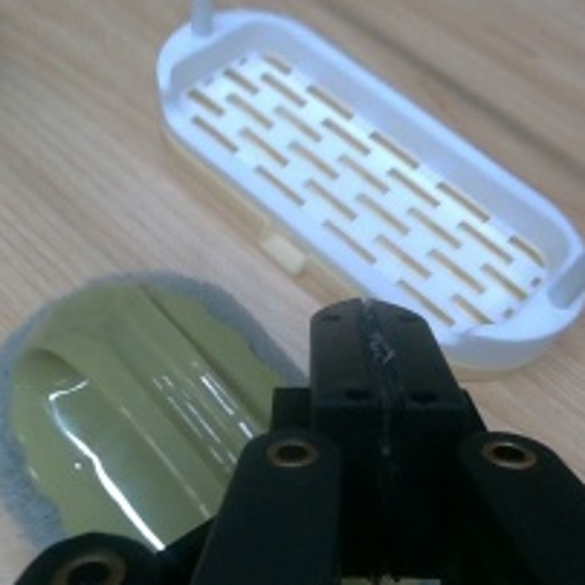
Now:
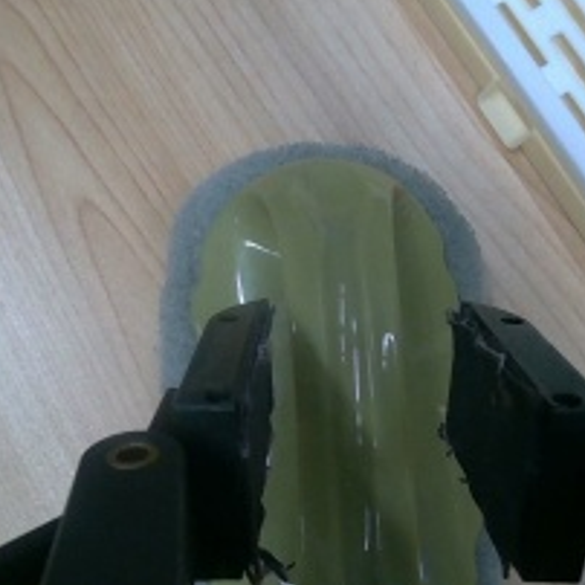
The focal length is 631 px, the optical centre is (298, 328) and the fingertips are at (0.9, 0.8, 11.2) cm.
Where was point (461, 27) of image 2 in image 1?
[230, 189]
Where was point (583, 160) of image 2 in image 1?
[354, 269]
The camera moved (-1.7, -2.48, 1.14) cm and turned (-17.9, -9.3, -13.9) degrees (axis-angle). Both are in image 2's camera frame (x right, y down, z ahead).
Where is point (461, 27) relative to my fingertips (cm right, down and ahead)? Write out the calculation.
Match in image 1: (230, 189)
Lens distortion: small
Without the rotation = (230, 189) rotated by (17.9, 9.3, 13.9) degrees = (397, -41)
Parallax in y = -41 - 27 = -68 px
Pixels from centre = -41 - 328 = -369 px
Depth = (focal length * move down - pixels from centre * move ahead) / parallax = (631 * (-2.48) - (-369) * 1.14) / (-68) = (-1564.88 - (-420.66)) / (-68) = -1144.22 / (-68) = 16.8 cm
Right of the camera = (x - centre x) * depth / focal length = (461 - 298) * 16.8 / 631 = 4.3 cm
Down from the camera = (y - centre y) * depth / focal length = (27 - 328) * 16.8 / 631 = -8.0 cm
Offset = (right, down, depth) - fingertips = (4.3, -8.0, 16.8) - (0.9, 0.8, 11.2) = (3.4, -8.8, 5.6) cm
Between the fingers? no
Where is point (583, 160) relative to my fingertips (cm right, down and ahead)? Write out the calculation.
Match in image 1: (354, 269)
Lens distortion: small
Without the rotation = (354, 269) rotated by (17.9, 9.3, 13.9) degrees = (508, 84)
Parallax in y = 84 - 160 = -76 px
Pixels from centre = 84 - 328 = -244 px
Depth = (focal length * move down - pixels from centre * move ahead) / parallax = (631 * (-2.48) - (-244) * 1.14) / (-76) = (-1564.88 - (-278.16)) / (-76) = -1286.72 / (-76) = 16.9 cm
Right of the camera = (x - centre x) * depth / focal length = (583 - 298) * 16.9 / 631 = 7.6 cm
Down from the camera = (y - centre y) * depth / focal length = (160 - 328) * 16.9 / 631 = -4.5 cm
Offset = (right, down, depth) - fingertips = (7.6, -4.5, 16.9) - (0.9, 0.8, 11.2) = (6.7, -5.3, 5.7) cm
Between the fingers? no
